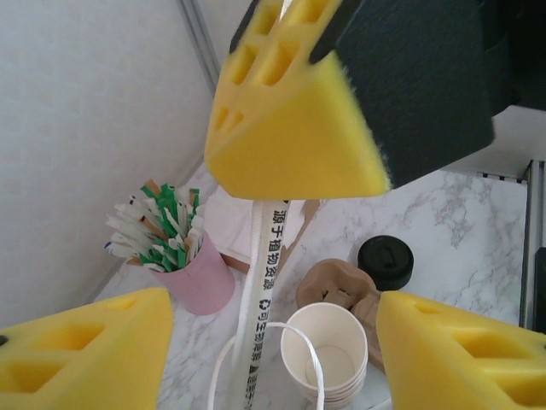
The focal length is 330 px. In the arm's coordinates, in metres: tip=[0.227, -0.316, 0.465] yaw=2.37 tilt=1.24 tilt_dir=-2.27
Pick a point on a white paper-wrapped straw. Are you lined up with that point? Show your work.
White paper-wrapped straw: at (265, 283)
Where the gripper would land if lowered vertically: below the image
Offset right in the image ≈ -0.003 m
Offset up in the image ≈ 0.007 m
Image right, in the arm's axes = (cos(yaw), sin(yaw)) = (cos(2.37), sin(2.37)) = (-0.717, 0.697)
Image up, in the arm's axes = (-sin(yaw), cos(yaw)) = (-0.697, -0.717)
Move = offset right × image right + offset up × image up = -0.003 × (-0.717, 0.697) + 0.007 × (-0.697, -0.717) = (-0.003, -0.007) m
Goal = tip + move = (0.227, -0.316) + (-0.003, -0.007) = (0.224, -0.323) m
Distance to move = √((-0.003)² + (-0.007)²) = 0.008 m
Lined up (within 0.02 m)? 0.008 < 0.02, so yes
